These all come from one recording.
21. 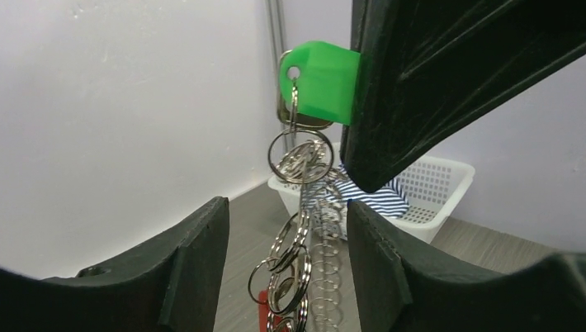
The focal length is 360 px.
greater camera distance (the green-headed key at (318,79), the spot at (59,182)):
the spot at (59,182)
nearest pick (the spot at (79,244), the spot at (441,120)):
the spot at (441,120)
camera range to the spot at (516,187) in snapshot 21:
66.3 cm
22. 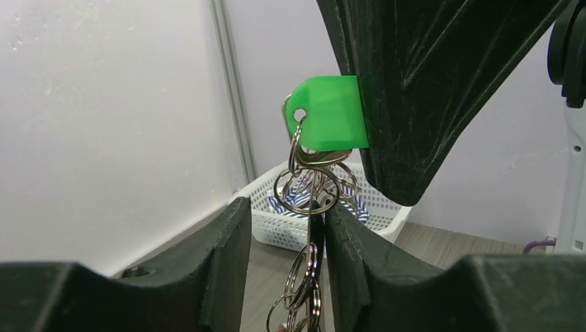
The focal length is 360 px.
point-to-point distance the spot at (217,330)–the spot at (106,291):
5.0 cm
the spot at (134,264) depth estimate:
79.3 cm
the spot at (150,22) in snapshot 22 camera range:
76.4 cm
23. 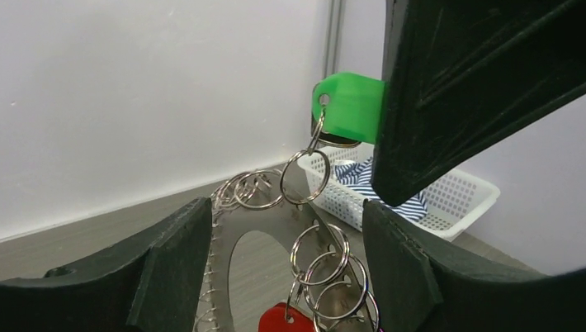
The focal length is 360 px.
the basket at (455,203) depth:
76.2 cm
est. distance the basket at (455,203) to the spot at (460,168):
7.8 cm
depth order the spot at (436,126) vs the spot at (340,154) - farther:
the spot at (340,154)
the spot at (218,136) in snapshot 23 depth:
86.3 cm
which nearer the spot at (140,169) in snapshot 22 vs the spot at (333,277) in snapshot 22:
the spot at (333,277) in snapshot 22
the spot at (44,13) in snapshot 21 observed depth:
57.5 cm
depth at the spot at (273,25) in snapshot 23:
83.4 cm
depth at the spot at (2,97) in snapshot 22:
58.2 cm
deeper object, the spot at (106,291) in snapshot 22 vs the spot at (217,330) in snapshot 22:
the spot at (217,330) in snapshot 22
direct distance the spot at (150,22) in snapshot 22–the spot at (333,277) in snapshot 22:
80.2 cm
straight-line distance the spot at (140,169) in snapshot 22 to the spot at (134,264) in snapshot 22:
21.3 cm
